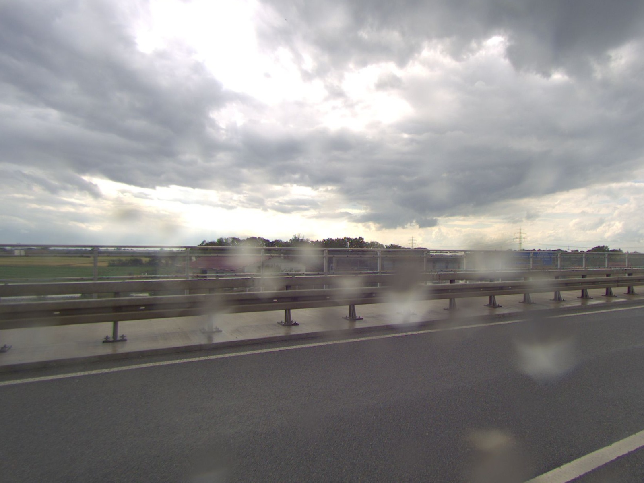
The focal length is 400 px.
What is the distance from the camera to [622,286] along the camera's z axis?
1319 centimetres

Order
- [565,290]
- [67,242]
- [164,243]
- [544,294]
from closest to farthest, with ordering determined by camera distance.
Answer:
[67,242] → [164,243] → [544,294] → [565,290]

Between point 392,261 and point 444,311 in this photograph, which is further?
point 392,261

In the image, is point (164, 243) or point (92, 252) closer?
point (92, 252)

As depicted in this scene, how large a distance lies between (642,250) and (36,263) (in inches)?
967

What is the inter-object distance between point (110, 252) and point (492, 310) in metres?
8.32

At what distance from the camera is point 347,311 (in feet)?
25.4

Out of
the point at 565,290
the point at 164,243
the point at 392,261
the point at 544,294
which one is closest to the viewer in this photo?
the point at 164,243

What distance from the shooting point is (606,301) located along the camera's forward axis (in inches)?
402

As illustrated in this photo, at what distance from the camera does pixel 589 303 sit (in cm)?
987

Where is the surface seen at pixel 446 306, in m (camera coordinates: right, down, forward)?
(2.83, 1.42, 8.77)

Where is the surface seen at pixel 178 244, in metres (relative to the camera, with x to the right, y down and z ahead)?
(-3.27, 0.06, 9.37)

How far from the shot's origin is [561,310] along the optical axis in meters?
8.73

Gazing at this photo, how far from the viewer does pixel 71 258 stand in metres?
8.43

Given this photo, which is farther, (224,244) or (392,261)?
(392,261)

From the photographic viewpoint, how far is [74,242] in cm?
846

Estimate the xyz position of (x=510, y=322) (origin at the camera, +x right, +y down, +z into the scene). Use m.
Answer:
(3.65, 1.51, 7.43)

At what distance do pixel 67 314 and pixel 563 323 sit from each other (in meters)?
8.31

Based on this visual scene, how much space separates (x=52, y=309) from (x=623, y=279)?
14334mm

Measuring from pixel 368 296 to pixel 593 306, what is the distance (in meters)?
6.21

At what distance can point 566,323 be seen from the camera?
741cm

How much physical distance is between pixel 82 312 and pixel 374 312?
489cm

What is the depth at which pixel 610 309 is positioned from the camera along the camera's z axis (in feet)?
29.6
